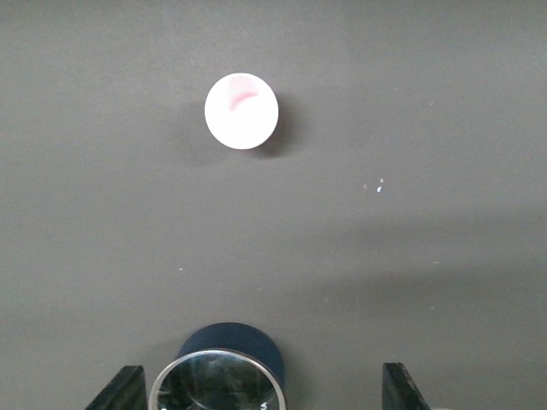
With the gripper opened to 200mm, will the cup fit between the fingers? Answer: yes
